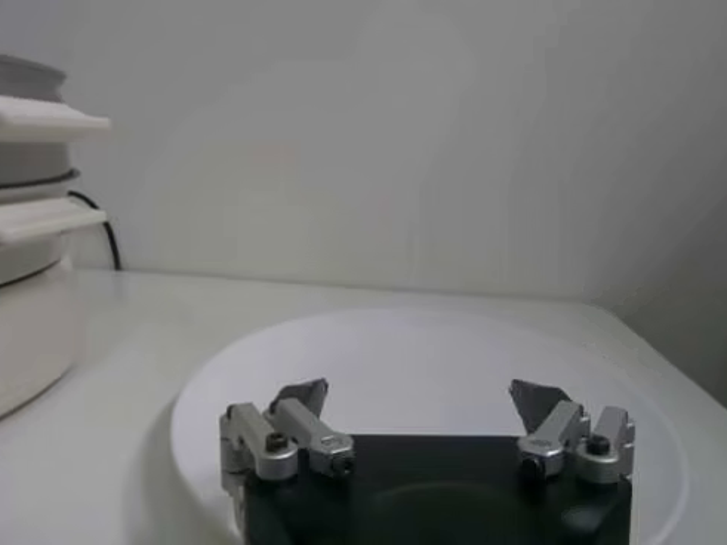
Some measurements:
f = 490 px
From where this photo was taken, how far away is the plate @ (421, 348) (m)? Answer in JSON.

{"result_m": 0.424}

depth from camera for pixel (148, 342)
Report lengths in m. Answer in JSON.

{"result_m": 0.438}

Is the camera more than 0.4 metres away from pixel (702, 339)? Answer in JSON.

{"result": true}

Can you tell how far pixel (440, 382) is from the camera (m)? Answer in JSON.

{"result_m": 0.378}

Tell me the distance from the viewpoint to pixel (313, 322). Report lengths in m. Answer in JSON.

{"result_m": 0.417}

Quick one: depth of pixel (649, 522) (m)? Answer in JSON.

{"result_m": 0.223}

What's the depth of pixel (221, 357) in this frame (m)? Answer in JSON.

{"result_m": 0.350}

